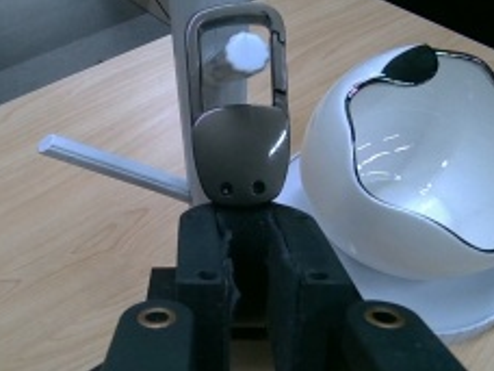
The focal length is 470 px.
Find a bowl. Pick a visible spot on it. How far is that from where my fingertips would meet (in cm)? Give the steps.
Where the fingertips would meet: at (235, 248), depth ≈ 11.4 cm
Bowl: at (430, 150), depth ≈ 30.5 cm
Forward = object depth - fingertip depth = 30.5 - 11.4 = 19.1 cm
Right of the fingertips ≈ 14.3 cm
Down from the fingertips ≈ -5.1 cm
Total distance = sqrt(forward^2 + right^2 + down^2) = sqrt(19.1^2 + 14.3^2 + (-5.1)^2) = 24.4 cm
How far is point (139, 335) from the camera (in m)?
0.070
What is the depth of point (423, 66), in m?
0.243
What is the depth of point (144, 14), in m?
1.689
